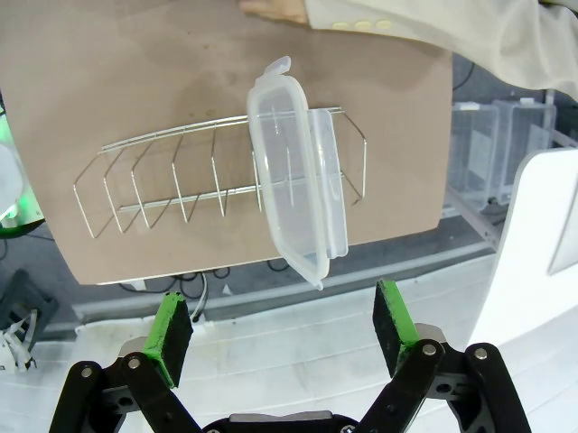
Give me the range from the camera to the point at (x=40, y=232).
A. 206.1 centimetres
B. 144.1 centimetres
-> B
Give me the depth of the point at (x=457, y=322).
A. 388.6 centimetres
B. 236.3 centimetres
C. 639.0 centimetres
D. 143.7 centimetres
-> D
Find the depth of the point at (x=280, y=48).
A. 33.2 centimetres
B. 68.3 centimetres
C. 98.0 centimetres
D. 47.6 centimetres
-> A
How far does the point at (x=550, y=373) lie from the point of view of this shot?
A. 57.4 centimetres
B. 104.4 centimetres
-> B
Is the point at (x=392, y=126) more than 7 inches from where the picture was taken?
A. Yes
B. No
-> A
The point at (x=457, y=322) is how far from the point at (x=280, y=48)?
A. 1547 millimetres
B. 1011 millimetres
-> A
